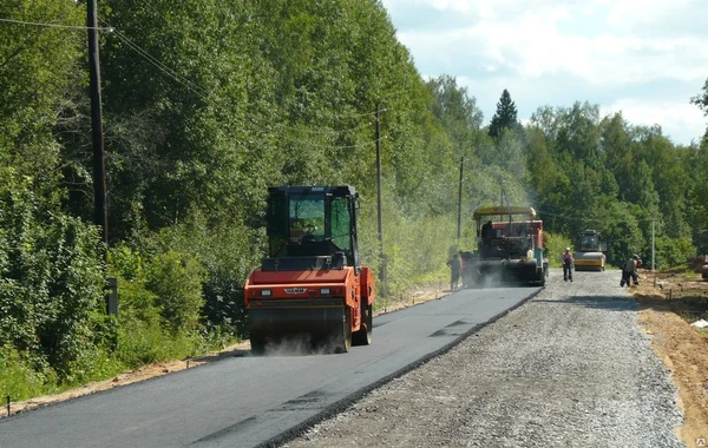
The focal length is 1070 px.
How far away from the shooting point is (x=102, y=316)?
23000 millimetres

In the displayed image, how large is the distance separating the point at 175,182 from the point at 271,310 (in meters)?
18.4

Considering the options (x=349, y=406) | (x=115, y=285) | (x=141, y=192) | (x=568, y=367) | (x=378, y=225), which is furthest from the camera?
(x=378, y=225)

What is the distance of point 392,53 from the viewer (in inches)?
2963

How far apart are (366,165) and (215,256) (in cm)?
3010

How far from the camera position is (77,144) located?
112 feet

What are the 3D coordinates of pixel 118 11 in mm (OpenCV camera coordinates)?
(-8244, -7459, 37312)

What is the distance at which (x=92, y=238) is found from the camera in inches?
875

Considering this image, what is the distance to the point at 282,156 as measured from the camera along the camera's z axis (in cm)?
4844

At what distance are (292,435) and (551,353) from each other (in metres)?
10.3

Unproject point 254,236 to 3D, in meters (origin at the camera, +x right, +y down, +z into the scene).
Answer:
(-3.64, 0.45, 38.94)

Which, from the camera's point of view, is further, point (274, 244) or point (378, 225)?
point (378, 225)

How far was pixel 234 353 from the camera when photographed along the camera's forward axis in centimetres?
2244

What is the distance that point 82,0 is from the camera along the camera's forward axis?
35344 mm

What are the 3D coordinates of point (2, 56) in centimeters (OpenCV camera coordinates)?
(-911, -436, 2766)

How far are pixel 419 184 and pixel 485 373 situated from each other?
6114cm

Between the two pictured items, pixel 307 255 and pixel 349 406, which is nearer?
pixel 349 406

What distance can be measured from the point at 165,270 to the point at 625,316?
13.6 metres

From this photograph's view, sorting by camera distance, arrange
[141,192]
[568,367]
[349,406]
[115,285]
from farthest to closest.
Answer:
1. [141,192]
2. [115,285]
3. [568,367]
4. [349,406]

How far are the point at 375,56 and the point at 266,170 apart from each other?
27.0 meters

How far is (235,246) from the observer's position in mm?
32812

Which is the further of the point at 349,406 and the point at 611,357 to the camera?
the point at 611,357

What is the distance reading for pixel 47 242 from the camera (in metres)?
21.2
